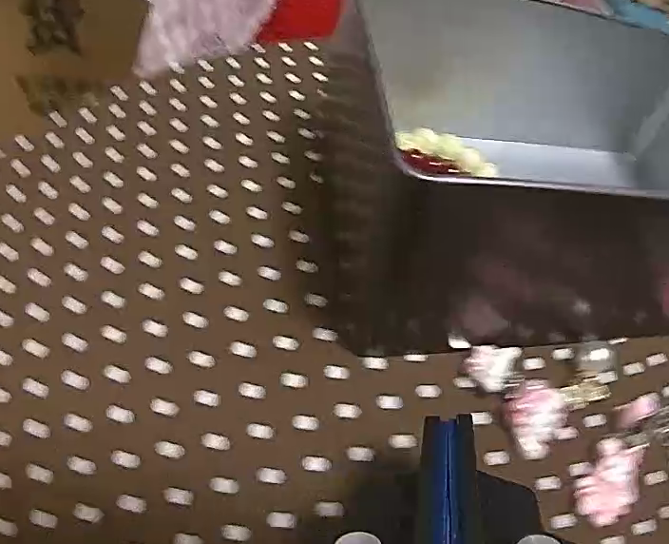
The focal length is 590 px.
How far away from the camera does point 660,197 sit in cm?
12.0

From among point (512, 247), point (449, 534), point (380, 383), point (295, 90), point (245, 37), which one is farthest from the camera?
point (245, 37)

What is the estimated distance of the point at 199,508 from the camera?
0.433ft

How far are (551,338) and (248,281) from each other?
93 mm

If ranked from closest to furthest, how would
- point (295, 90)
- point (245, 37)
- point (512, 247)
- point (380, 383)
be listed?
point (512, 247)
point (380, 383)
point (295, 90)
point (245, 37)

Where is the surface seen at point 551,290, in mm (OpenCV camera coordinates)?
(57, 5, 146)

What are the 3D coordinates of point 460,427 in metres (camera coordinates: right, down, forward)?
(0.024, 0.031, 0.111)

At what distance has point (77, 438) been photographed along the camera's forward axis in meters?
0.137

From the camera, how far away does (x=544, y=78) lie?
20.2 cm

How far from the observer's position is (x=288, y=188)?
19.9cm

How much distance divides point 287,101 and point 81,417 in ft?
0.469

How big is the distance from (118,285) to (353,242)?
0.236ft

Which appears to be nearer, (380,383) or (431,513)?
(431,513)

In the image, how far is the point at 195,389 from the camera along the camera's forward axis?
0.151m

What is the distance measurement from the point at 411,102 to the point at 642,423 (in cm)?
13.8

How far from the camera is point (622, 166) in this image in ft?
0.775

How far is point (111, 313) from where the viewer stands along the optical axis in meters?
0.160

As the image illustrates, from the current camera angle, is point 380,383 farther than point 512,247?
Yes

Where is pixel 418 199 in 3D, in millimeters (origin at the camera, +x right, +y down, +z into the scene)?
(16, -14, 114)

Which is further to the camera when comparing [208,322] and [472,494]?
[208,322]

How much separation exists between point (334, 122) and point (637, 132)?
0.142 m

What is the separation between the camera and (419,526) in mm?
85

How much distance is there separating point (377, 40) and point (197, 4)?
49.8 centimetres
